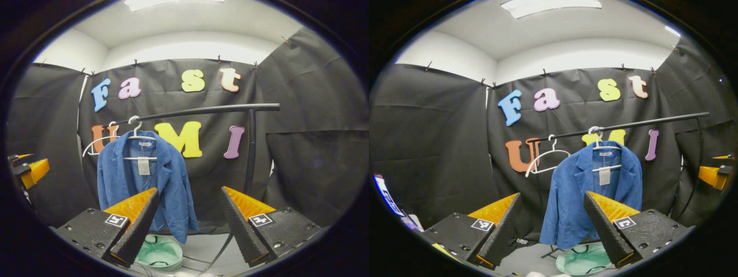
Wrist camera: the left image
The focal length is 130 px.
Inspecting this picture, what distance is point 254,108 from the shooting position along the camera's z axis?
23.0 centimetres

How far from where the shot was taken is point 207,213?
102.4 cm

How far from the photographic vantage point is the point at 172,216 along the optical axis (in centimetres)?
47.9

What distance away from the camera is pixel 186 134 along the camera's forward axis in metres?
0.929

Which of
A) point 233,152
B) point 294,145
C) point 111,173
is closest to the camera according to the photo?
point 111,173

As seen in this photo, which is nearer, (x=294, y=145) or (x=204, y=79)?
(x=294, y=145)

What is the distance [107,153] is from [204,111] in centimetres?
44.8

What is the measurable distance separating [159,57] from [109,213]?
145.1 cm

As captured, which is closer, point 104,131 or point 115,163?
point 115,163

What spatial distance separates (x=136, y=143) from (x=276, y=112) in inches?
38.94

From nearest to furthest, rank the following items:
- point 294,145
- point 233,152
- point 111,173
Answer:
point 111,173
point 294,145
point 233,152

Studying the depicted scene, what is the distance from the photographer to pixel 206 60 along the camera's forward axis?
0.950 m

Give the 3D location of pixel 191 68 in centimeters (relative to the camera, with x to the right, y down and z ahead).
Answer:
(5.8, -71.7, 95.9)

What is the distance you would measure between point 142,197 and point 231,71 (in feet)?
4.014

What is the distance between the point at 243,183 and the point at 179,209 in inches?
30.32

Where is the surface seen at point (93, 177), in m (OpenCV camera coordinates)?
(-0.916, 0.427, 0.930)

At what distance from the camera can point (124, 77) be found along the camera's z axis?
37.71 inches

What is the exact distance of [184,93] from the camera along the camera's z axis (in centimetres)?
96.3

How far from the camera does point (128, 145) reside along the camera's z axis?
1.632ft

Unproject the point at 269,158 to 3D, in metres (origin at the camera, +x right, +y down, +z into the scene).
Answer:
(0.761, 0.201, 0.897)

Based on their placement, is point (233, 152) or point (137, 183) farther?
point (233, 152)

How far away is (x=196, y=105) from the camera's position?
958mm

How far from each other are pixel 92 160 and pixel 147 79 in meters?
1.009
